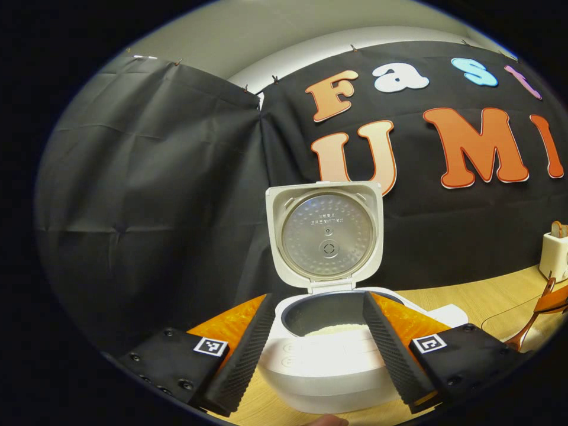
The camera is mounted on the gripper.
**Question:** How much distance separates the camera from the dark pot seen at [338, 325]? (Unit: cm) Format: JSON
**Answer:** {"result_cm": 32.6}

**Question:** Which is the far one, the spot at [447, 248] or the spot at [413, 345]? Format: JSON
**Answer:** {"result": "spot at [447, 248]"}

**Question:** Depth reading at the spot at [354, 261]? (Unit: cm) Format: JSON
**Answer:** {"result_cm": 37.2}

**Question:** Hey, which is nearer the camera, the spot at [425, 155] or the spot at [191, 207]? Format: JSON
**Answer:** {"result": "spot at [425, 155]"}

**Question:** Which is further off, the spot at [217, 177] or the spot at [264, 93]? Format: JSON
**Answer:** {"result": "spot at [264, 93]"}

